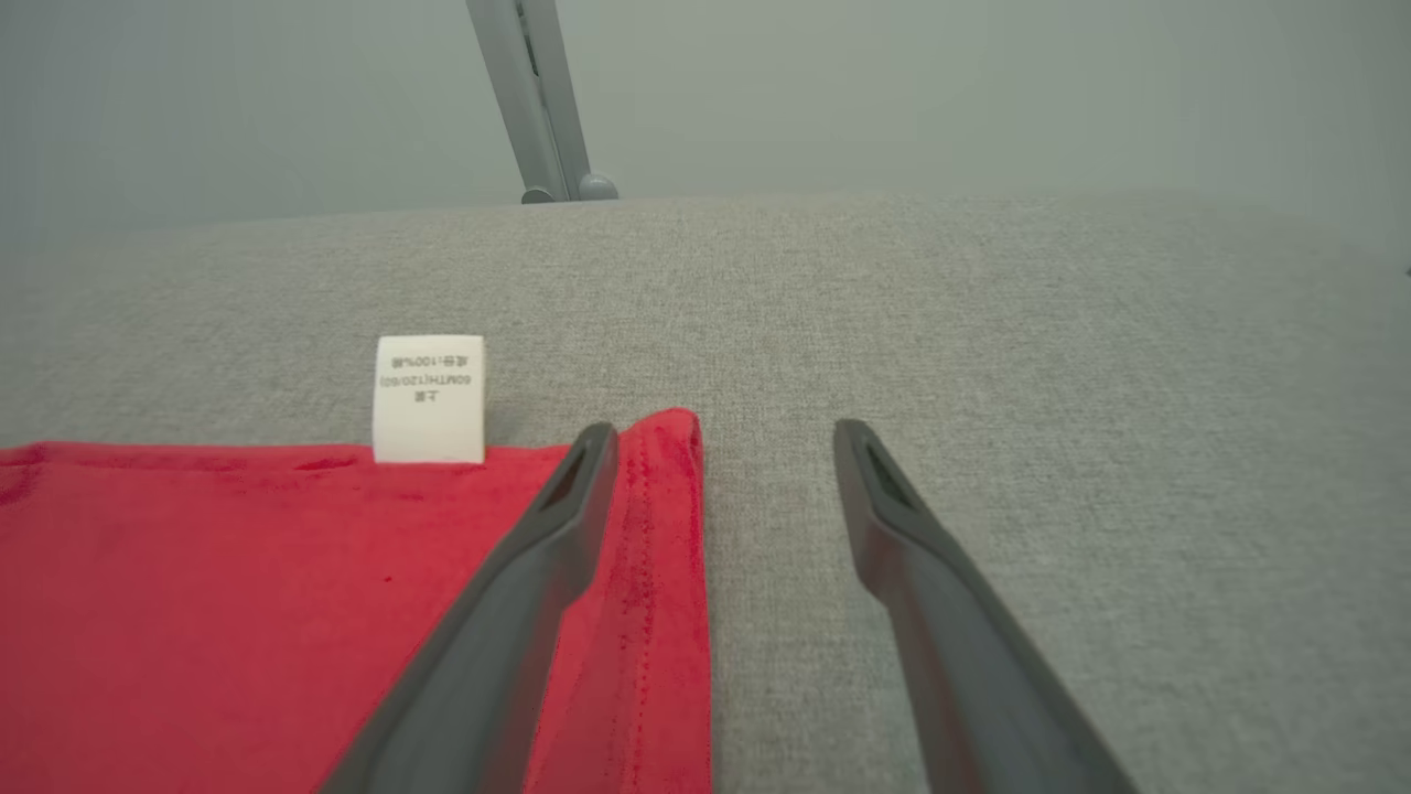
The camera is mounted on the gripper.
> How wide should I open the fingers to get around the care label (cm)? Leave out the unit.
2.6
